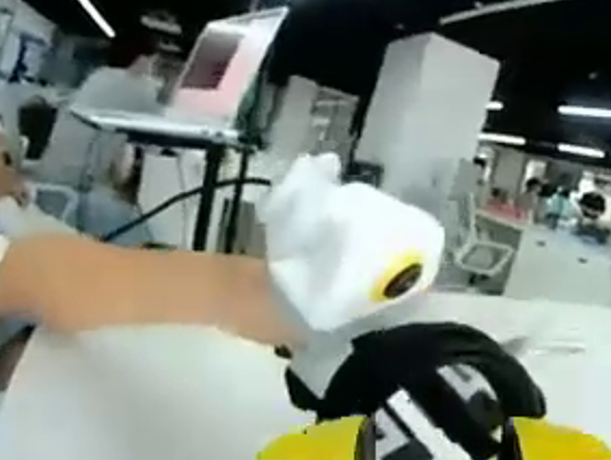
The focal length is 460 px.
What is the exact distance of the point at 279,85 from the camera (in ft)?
18.42

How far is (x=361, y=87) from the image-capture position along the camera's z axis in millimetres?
5526

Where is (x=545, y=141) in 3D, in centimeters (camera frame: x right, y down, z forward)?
(299.6, -115.6, 516.0)

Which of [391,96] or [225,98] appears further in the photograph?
[391,96]

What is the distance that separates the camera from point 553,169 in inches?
197.26

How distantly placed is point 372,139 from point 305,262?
504.7 cm

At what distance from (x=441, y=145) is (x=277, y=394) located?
184.51 inches

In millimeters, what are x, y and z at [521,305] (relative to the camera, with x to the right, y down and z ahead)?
(424, 155, 830)

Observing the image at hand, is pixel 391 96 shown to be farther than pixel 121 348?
Yes

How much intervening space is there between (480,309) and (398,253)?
24.73 inches

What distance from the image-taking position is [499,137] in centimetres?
543.2

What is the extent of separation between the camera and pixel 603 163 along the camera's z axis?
15.510 feet

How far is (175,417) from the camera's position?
308mm

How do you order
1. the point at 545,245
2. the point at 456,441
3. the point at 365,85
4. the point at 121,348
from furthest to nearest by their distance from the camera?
the point at 365,85, the point at 545,245, the point at 121,348, the point at 456,441

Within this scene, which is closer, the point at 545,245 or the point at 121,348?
the point at 121,348

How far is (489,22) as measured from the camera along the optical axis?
13.805 ft

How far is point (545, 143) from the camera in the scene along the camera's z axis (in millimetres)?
5149

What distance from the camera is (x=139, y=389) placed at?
0.33m

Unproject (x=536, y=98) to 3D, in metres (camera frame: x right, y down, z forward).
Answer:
(2.731, -1.640, 4.876)

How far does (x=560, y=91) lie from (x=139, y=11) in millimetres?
5315

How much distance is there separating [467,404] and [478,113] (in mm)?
5060

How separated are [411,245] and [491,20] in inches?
190.41

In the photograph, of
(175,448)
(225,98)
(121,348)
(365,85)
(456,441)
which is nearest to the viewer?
(456,441)
